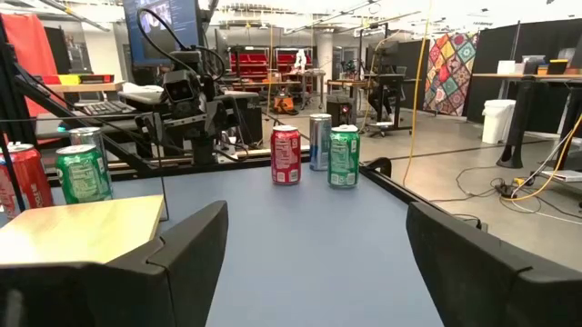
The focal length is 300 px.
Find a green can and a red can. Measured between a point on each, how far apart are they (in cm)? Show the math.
Green can: at (82, 172), depth ≈ 46.9 cm
Red can: at (285, 137), depth ≈ 62.4 cm
Offset in the image plane ≈ 33.1 cm
Depth offset = 62.4 - 46.9 = 15.5 cm
Straight-line distance = √(offset in the image plane² + depth offset²) = √(33.1² + 15.5²) = 36.5 cm
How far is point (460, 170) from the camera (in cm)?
299.6
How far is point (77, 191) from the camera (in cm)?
46.8
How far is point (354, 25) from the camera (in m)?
5.031
